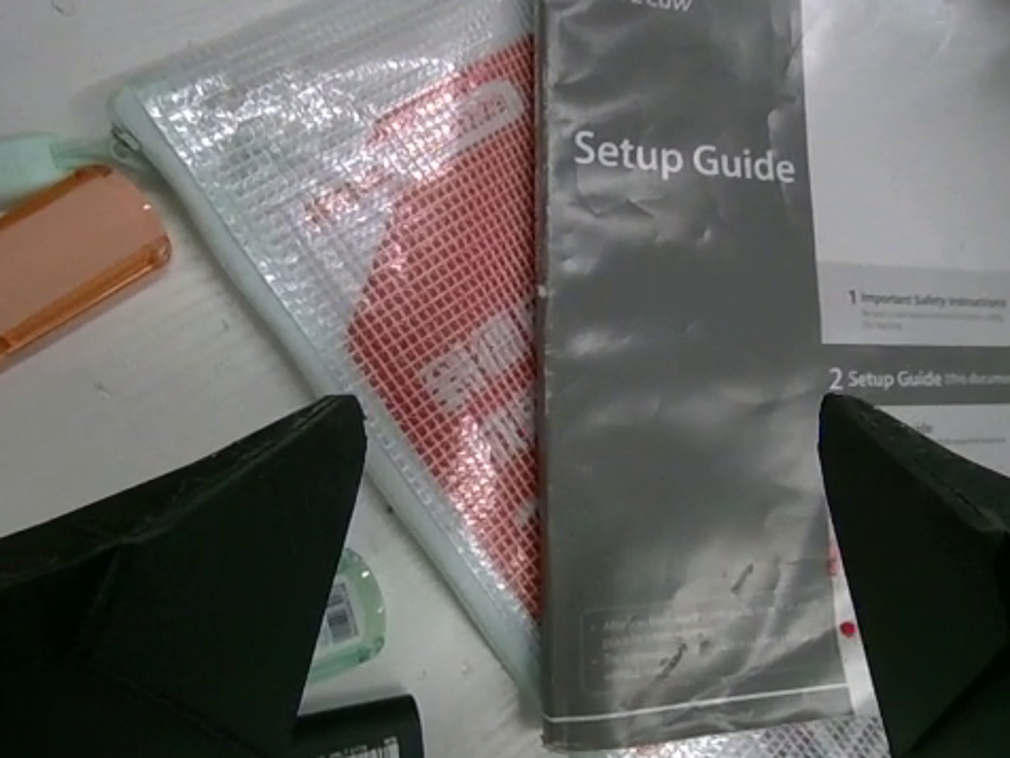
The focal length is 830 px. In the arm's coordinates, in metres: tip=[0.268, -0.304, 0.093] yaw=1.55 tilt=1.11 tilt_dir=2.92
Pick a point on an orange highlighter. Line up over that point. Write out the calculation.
Orange highlighter: at (85, 236)
Going straight down, the gripper lands at: (485, 434)
Gap right in the image ≈ -0.094 m
Gap up in the image ≈ 0.042 m
Image right, in the arm's axes = (cos(yaw), sin(yaw)) = (cos(1.55), sin(1.55)) = (0.021, 1.000)
Image up, in the arm's axes = (-sin(yaw), cos(yaw)) = (-1.000, 0.021)
Move = gap right * image right + gap up * image up = -0.094 * (0.021, 1.000) + 0.042 * (-1.000, 0.021) = (-0.044, -0.093) m
Goal = tip + move = (0.268, -0.304) + (-0.044, -0.093) = (0.224, -0.397) m
Length of the move = sqrt((-0.044)^2 + (-0.093)^2) = 0.103 m
Lined up before the move (within 0.02 m)? 0.103 >= 0.02, so no
